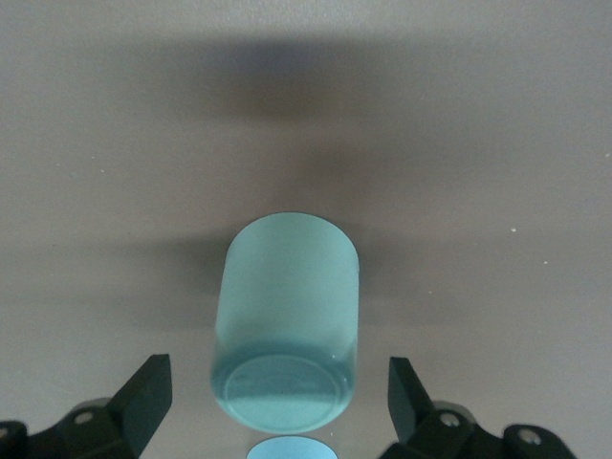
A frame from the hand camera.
Along the viewing direction, how far away is the cup at [286, 306] in cm? Answer in a sentence.
=> The cup at [286, 306] appears at a camera distance of 14.3 cm.
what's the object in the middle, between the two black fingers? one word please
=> cup
Can you tell how far the spot at pixel [53, 333] is from the camera in cm? Answer in a sentence.
=> Relative to the camera, the spot at pixel [53, 333] sits at a depth of 23.4 cm.
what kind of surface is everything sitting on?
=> it's a plain, smooth greyish surface with a few tiny specks on it.
How much distance separates the camera from the spot at pixel [251, 226] in cm? Answer in a sentence.
=> Looking through the camera, the spot at pixel [251, 226] is about 19.7 cm away.
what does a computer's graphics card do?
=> it handles rendering the images and video that get shown on the screen.
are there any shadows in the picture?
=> yes, there are
